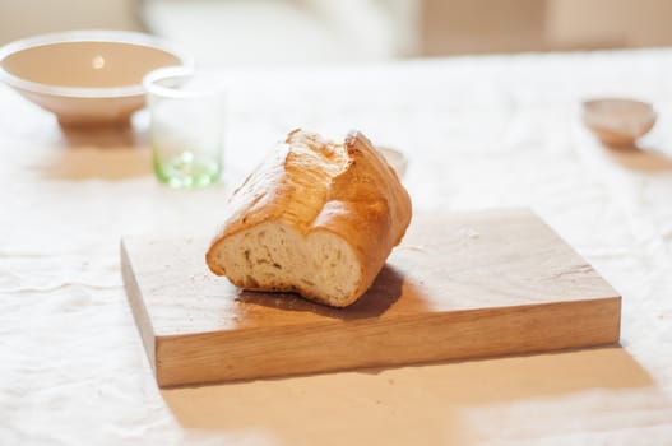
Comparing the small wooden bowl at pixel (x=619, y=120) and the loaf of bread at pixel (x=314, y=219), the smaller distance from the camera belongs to the loaf of bread.
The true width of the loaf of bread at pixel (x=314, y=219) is 0.119 metres.
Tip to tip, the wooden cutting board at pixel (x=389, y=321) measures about 0.332 metres.
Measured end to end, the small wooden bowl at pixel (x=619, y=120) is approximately 0.070 metres.
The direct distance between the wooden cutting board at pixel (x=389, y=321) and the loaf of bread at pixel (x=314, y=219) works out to 0.087 metres.
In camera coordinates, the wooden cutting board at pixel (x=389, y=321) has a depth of 1.036 metres.
